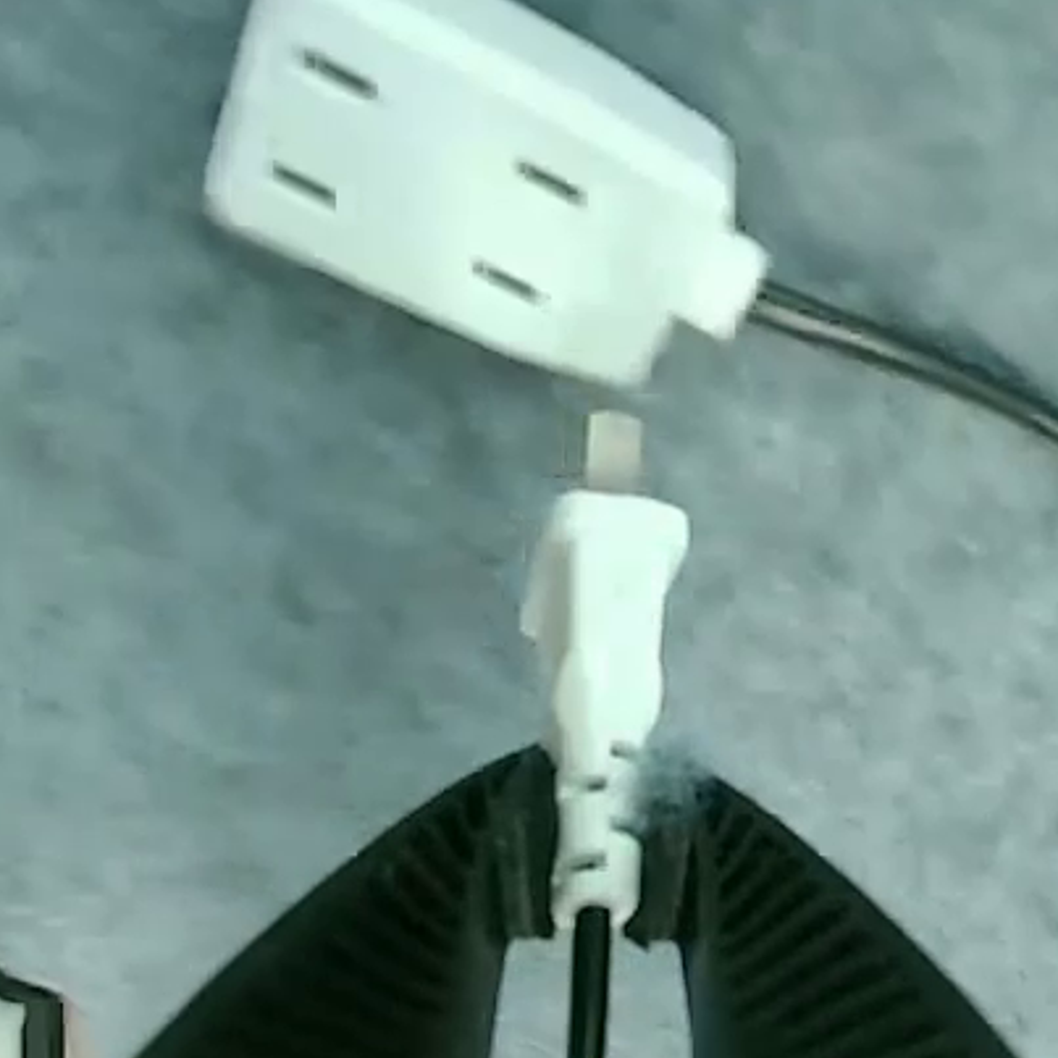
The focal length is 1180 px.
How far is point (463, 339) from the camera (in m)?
0.148
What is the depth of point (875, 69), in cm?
13.3
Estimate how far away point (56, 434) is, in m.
0.155
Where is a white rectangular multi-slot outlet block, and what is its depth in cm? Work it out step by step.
Pixel: (471, 182)
Endpoints: (236, 49), (757, 286)
Size in the image = √((757 − 236)² + (286 − 49)²) = 572 px
True size ≈ 5.8 cm
Depth = focal length × true size / size in the image = 1180 × 5.8 / 572 = 12.0 cm
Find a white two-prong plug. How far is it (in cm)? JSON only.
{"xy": [597, 602], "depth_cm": 12.6}
